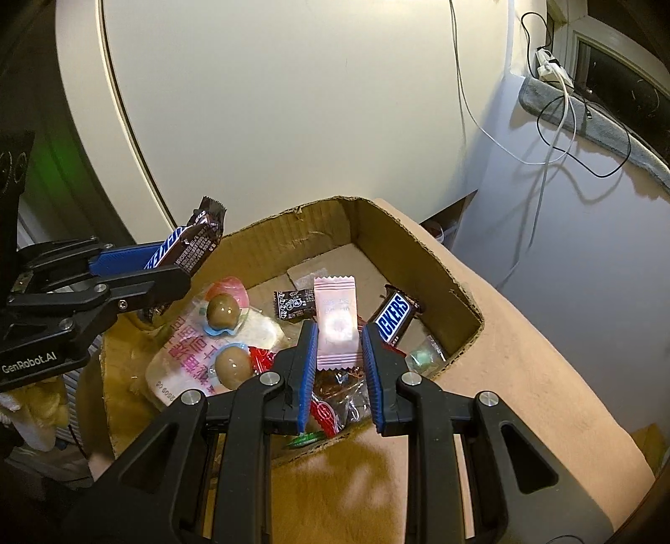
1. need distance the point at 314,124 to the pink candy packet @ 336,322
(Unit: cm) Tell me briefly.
About 20.4 centimeters, straight-line.
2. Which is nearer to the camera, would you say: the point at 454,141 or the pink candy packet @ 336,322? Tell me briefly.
Should be the pink candy packet @ 336,322.
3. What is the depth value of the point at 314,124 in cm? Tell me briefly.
Depth: 23.5 centimeters.
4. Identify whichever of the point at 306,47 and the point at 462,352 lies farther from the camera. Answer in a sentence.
It would be the point at 306,47.
